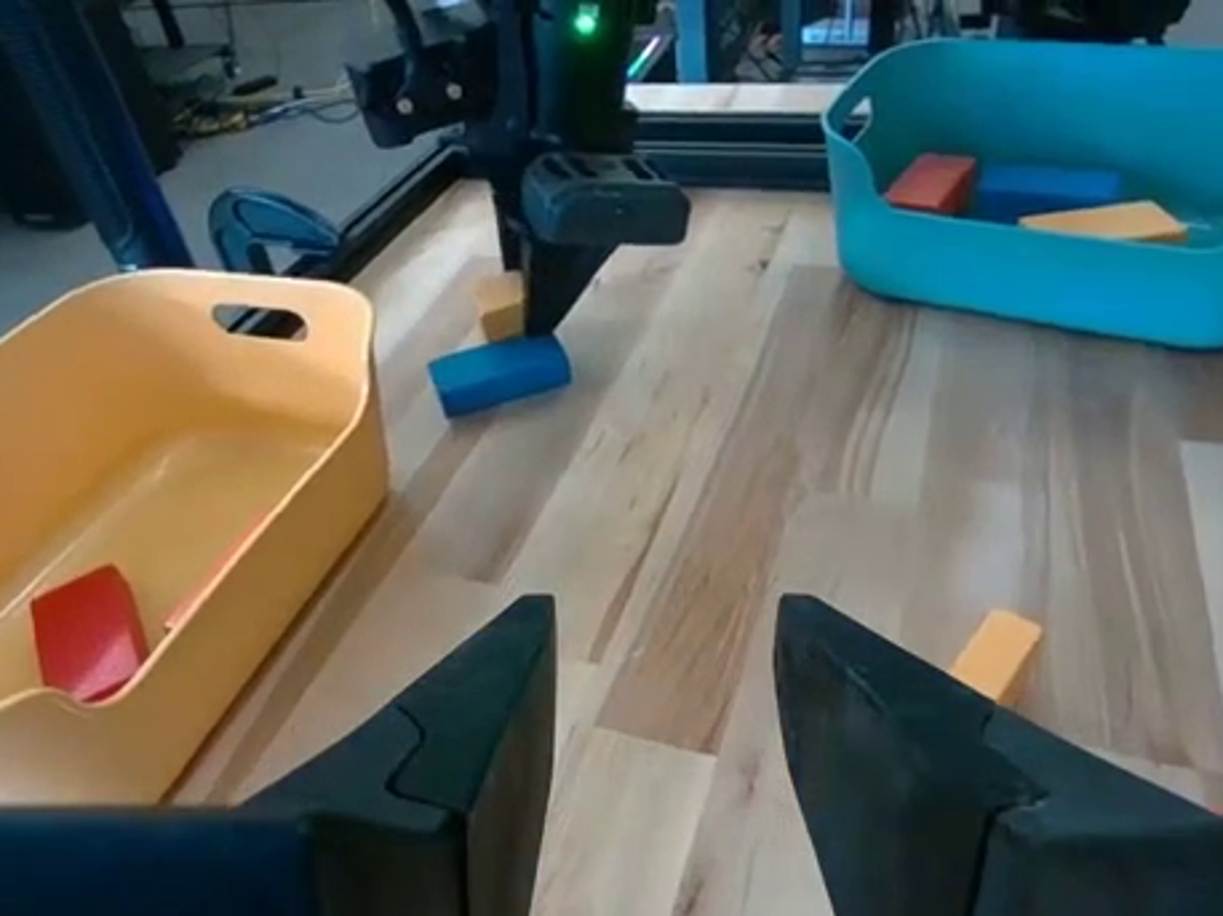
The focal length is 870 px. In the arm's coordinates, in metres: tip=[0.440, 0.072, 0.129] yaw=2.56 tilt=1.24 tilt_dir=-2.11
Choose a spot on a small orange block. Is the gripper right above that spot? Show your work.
Small orange block: at (994, 650)
Where the gripper would land: below the image
Gap right in the image ≈ 0.081 m
Gap up in the image ≈ 0.076 m
Image right, in the arm's axes = (cos(yaw), sin(yaw)) = (cos(2.56), sin(2.56)) = (-0.836, 0.549)
Image up, in the arm's axes = (-sin(yaw), cos(yaw)) = (-0.549, -0.836)
Move = gap right × image right + gap up × image up = 0.081 × (-0.836, 0.549) + 0.076 × (-0.549, -0.836) = (-0.109, -0.019) m
New position = tip + move = (0.440, 0.072) + (-0.109, -0.019) = (0.331, 0.053) m
Distance to move = √((-0.109)² + (-0.019)²) = 0.111 m
Lined up (within 0.02 m)? 0.111 ≥ 0.02, so no
